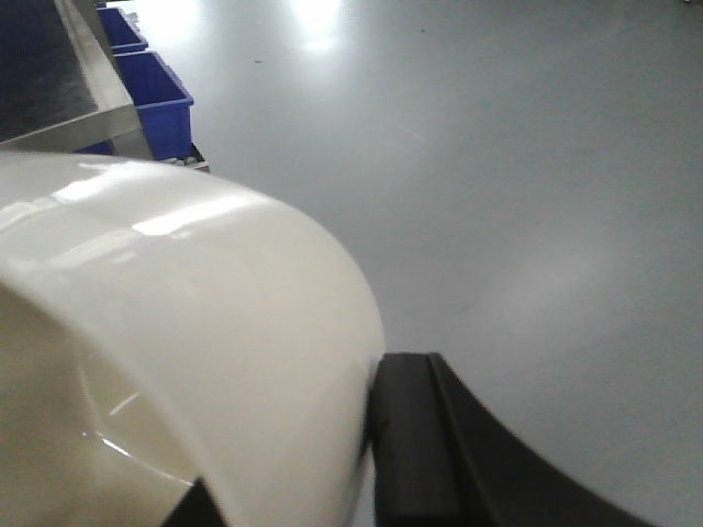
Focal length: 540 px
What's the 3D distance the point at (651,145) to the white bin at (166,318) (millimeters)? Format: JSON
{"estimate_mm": 2034}
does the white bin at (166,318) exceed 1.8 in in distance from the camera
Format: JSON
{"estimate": true}
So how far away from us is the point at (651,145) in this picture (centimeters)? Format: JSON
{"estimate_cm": 181.1}
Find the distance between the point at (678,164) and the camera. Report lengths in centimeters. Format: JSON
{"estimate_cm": 172.8}
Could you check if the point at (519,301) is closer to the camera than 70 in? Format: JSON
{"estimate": true}
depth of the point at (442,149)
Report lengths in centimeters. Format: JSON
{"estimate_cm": 139.7}
